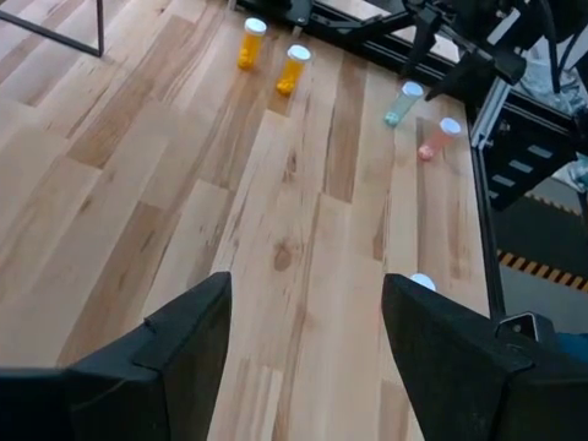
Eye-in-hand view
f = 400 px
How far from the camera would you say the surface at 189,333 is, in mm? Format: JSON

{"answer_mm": 68}

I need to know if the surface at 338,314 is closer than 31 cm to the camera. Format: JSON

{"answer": false}

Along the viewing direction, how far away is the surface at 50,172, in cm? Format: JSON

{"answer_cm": 36.7}

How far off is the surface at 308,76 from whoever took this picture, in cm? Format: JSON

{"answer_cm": 57.8}

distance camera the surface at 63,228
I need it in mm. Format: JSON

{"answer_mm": 345}

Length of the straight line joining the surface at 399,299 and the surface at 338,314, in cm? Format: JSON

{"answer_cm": 31.2}

